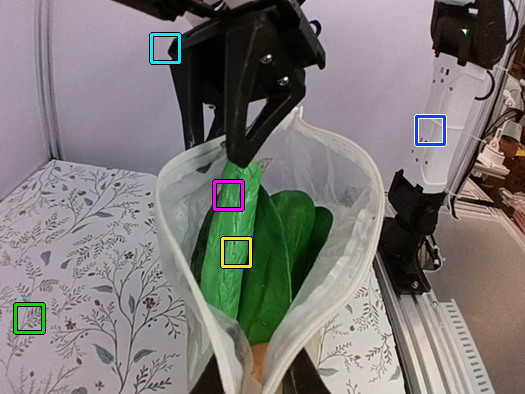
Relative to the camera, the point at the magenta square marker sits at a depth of 17.9 cm.
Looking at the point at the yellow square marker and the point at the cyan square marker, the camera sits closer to the point at the yellow square marker.
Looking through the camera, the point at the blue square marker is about 34.9 cm away.
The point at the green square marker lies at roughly 25.7 cm from the camera.
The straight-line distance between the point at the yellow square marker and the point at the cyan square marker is 49.1 cm.
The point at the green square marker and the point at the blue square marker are 58.1 cm apart.
